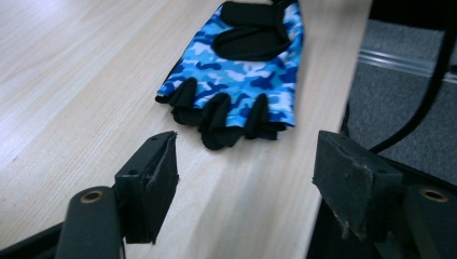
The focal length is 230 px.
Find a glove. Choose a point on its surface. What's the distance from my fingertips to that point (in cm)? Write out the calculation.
Where the fingertips would meet: pixel (248, 145), depth ≈ 11.4 cm
Glove: pixel (227, 89), depth ≈ 15.3 cm
Ahead = object depth − fingertip depth = 15.3 − 11.4 = 3.9 cm
Right of the fingertips ≈ -1.0 cm
Down from the fingertips ≈ -3.4 cm
Straight-line distance = √(ahead² + right² + down²) = √(3.9² + (-1.0)² + (-3.4)²) = 5.3 cm
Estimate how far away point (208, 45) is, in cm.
16.8
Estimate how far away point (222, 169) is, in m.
0.145
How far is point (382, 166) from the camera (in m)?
0.067
